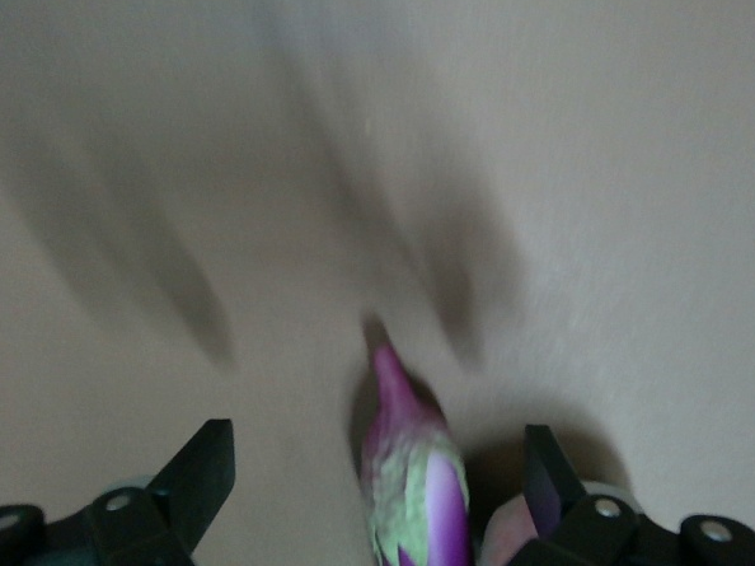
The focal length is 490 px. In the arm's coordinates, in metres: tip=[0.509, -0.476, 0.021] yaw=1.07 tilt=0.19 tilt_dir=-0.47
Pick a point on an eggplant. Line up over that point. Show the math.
Eggplant: pixel (413, 466)
Where the gripper would land: (380, 438)
Offset right in the picture ≈ 0.011 m
Offset up in the picture ≈ -0.005 m
Picture right, in the arm's axes = (cos(yaw), sin(yaw)) = (cos(1.07), sin(1.07)) = (0.480, 0.877)
Picture up, in the arm's axes = (-sin(yaw), cos(yaw)) = (-0.877, 0.480)
Move = offset right × picture right + offset up × picture up = 0.011 × (0.480, 0.877) + (-0.005) × (-0.877, 0.480) = (0.010, 0.007) m
Goal = tip + move = (0.509, -0.476) + (0.010, 0.007) = (0.519, -0.469) m
Distance to move = √(0.010² + 0.007²) = 0.012 m
Lined up before moving (within 0.02 m)? 0.012 < 0.02, so yes
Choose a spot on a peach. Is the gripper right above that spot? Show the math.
Peach: pixel (507, 534)
Where the gripper would land: (380, 438)
Offset right in the picture ≈ 0.043 m
Offset up in the picture ≈ -0.033 m
Picture right, in the arm's axes = (cos(yaw), sin(yaw)) = (cos(1.07), sin(1.07)) = (0.480, 0.877)
Picture up, in the arm's axes = (-sin(yaw), cos(yaw)) = (-0.877, 0.480)
Move = offset right × picture right + offset up × picture up = 0.043 × (0.480, 0.877) + (-0.033) × (-0.877, 0.480) = (0.050, 0.022) m
Goal = tip + move = (0.509, -0.476) + (0.050, 0.022) = (0.559, -0.454) m
Distance to move = √(0.050² + 0.022²) = 0.055 m
Lined up (within 0.02 m)? 0.055 ≥ 0.02, so no
